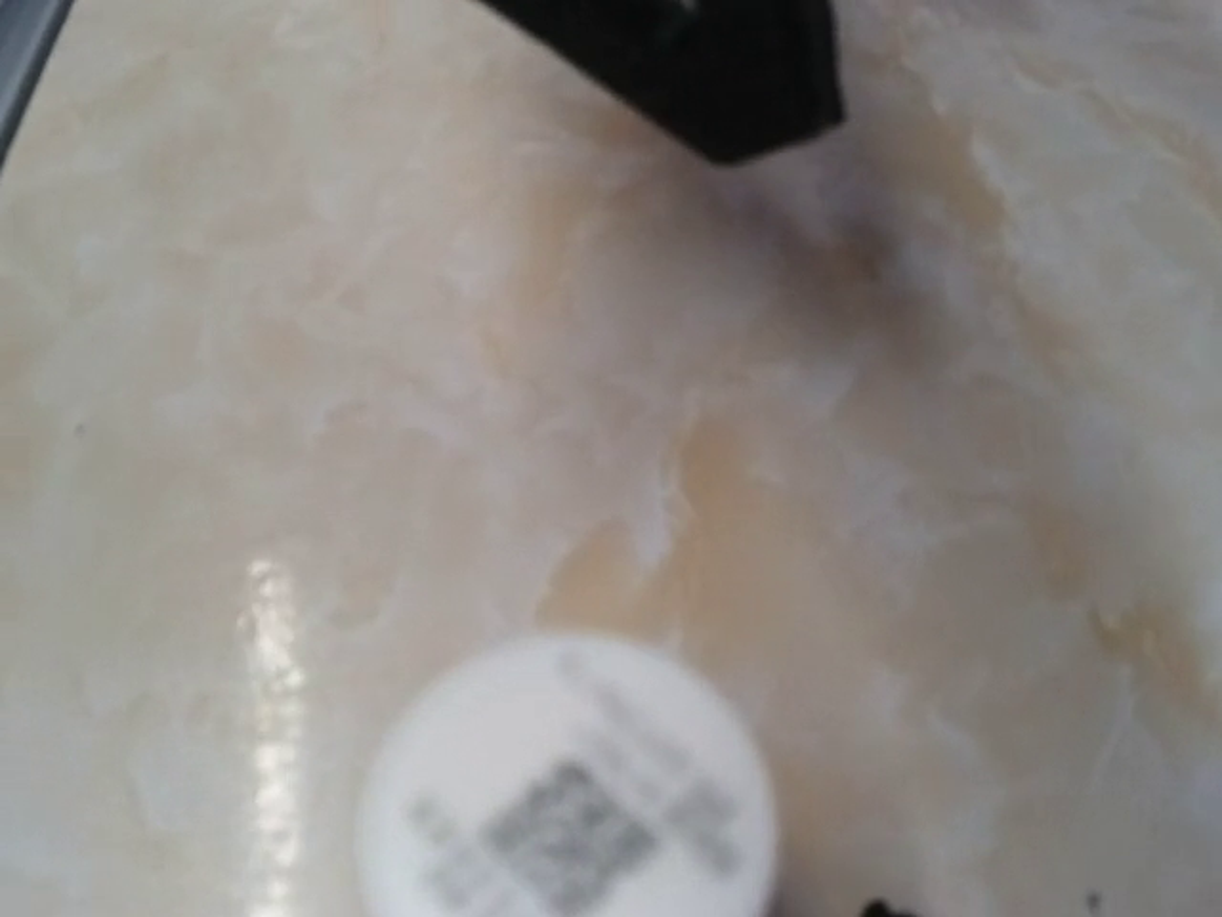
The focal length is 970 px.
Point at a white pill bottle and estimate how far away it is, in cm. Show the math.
Pixel: (569, 774)
Edges: (371, 775), (766, 775)
Size in the image = 766 - 371 = 395 px
True size: about 2.4 cm
Distance from the camera = focal length * true size / size in the image = 970 * 2.4 / 395 = 5.9 cm
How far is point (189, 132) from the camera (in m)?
0.181
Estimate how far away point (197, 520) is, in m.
0.131
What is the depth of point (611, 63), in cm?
9.2
